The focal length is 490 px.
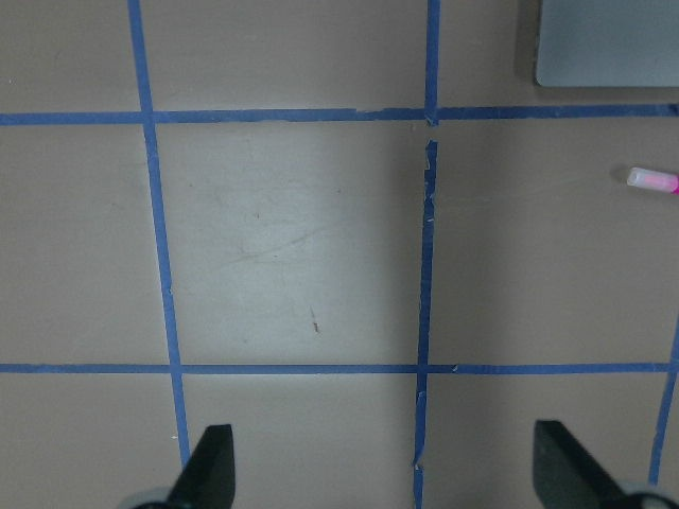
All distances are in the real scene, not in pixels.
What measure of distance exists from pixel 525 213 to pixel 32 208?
17.41 inches

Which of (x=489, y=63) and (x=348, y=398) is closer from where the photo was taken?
(x=489, y=63)

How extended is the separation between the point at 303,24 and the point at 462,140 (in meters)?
0.160

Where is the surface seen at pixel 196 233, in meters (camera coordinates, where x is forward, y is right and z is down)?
(0.445, -0.134, -0.018)

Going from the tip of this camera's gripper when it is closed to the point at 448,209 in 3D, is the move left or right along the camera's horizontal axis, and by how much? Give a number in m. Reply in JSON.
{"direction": "right", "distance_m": 0.080}

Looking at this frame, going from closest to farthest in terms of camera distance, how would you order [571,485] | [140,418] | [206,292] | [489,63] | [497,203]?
1. [571,485]
2. [489,63]
3. [497,203]
4. [206,292]
5. [140,418]

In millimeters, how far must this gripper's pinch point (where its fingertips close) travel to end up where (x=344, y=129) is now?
304

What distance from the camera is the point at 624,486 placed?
20.15 inches

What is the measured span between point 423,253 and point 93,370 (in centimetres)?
34.6

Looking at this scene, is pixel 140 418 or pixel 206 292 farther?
pixel 140 418

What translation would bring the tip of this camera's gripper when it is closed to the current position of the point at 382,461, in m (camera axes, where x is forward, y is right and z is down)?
(0.350, 0.028, 0.158)

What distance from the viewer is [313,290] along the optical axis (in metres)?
0.458

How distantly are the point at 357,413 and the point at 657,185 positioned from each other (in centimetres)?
34.4

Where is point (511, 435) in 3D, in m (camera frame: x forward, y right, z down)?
(0.498, 0.170, 0.185)

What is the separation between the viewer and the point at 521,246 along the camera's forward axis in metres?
0.442

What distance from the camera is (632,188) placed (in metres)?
0.425

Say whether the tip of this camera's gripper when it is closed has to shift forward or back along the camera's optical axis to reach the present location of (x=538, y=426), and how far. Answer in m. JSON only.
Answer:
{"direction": "back", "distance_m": 0.018}

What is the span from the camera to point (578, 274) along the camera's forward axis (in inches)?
17.64

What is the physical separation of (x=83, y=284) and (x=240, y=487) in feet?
0.871

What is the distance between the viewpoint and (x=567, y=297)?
455mm

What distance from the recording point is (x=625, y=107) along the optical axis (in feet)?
1.333

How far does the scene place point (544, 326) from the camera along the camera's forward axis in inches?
18.24

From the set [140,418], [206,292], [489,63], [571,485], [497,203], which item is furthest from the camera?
[140,418]

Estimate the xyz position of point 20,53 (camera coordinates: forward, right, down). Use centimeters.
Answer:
(40.5, -26.9, -16.6)

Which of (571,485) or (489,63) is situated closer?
(571,485)

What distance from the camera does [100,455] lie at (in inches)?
20.33

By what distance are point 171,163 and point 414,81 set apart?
219mm
